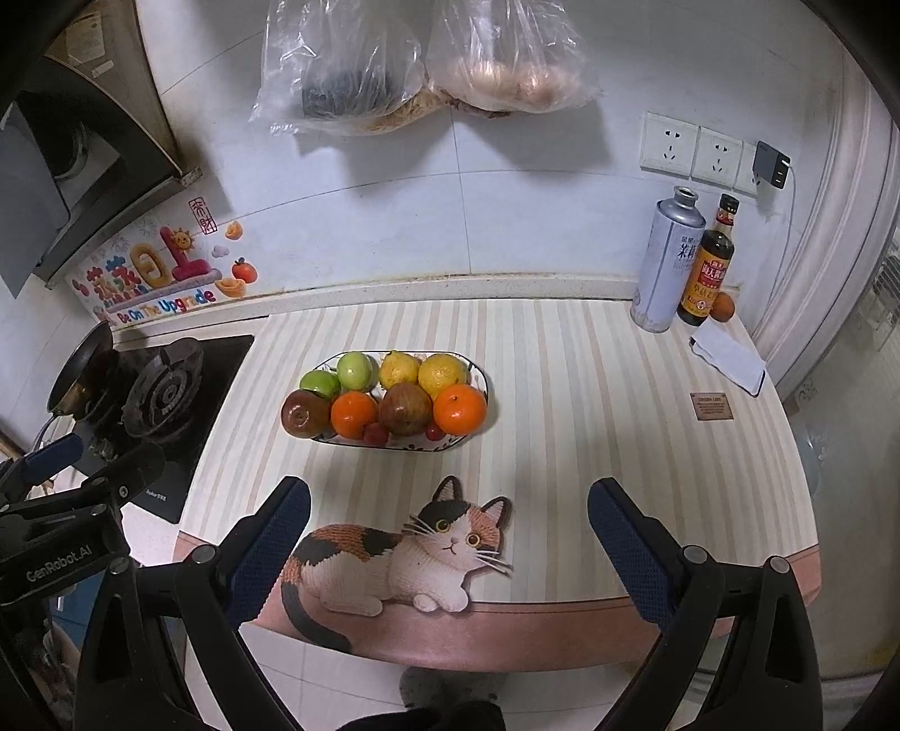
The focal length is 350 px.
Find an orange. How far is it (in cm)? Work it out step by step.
Pixel: (459, 409)
Edge pixels: (432, 406), (486, 413)
Size in pixels = √((486 - 432)² + (413 - 406)²) = 54 px
Physical size ≈ 6.3 cm
Depth = focal length · physical size / size in pixels = 350 · 6.3 / 54 = 40.8 cm
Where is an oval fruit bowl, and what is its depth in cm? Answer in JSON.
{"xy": [481, 375], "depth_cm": 46.8}
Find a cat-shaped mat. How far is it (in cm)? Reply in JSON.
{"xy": [394, 557], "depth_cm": 36.3}
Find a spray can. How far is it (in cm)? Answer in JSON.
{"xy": [667, 265], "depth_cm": 41.3}
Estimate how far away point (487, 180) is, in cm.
43.5
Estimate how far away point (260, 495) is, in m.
0.42
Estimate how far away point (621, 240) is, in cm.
48.4
